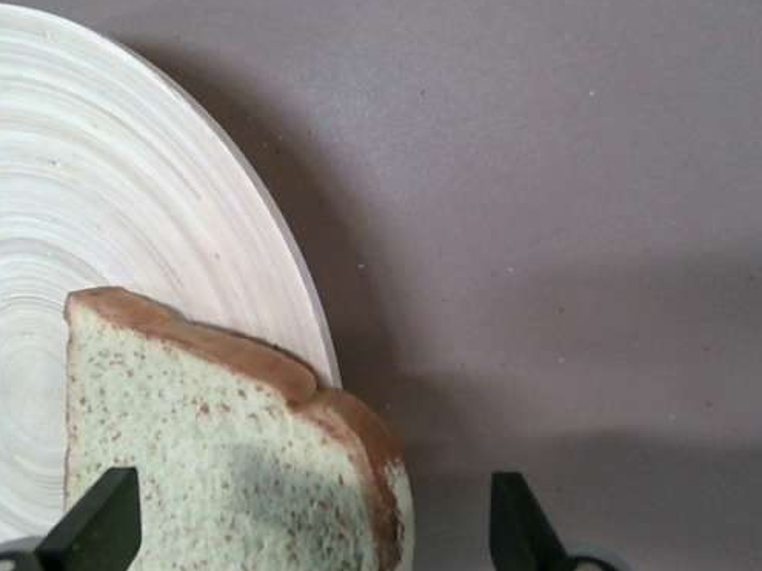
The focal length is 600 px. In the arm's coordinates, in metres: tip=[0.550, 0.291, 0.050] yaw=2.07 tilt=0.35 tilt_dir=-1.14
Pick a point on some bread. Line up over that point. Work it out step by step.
Bread: pixel (234, 497)
Where the gripper would land: (320, 483)
Gap right in the picture ≈ -0.027 m
Gap up in the picture ≈ -0.008 m
Picture right, in the arm's axes = (cos(yaw), sin(yaw)) = (cos(2.07), sin(2.07)) = (-0.479, 0.878)
Picture up, in the arm's axes = (-sin(yaw), cos(yaw)) = (-0.878, -0.479)
Move = gap right × picture right + gap up × picture up = -0.027 × (-0.479, 0.878) + (-0.008) × (-0.878, -0.479) = (0.020, -0.020) m
Target = tip + move = (0.550, 0.291) + (0.020, -0.020) = (0.570, 0.271) m
Distance to move = √(0.020² + (-0.020)²) = 0.028 m
Lined up to begin with (within 0.02 m)? 0.028 ≥ 0.02, so no
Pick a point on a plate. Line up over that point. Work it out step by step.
Plate: pixel (3, 250)
Where the gripper would land: (320, 483)
Gap right in the picture ≈ -0.145 m
Gap up in the picture ≈ 0.061 m
Picture right, in the arm's axes = (cos(yaw), sin(yaw)) = (cos(2.07), sin(2.07)) = (-0.479, 0.878)
Picture up, in the arm's axes = (-sin(yaw), cos(yaw)) = (-0.878, -0.479)
Move = gap right × picture right + gap up × picture up = -0.145 × (-0.479, 0.878) + 0.061 × (-0.878, -0.479) = (0.016, -0.157) m
Target = tip + move = (0.550, 0.291) + (0.016, -0.157) = (0.566, 0.134) m
Distance to move = √(0.016² + (-0.157)²) = 0.158 m
Lined up to begin with (within 0.02 m)? 0.158 ≥ 0.02, so no
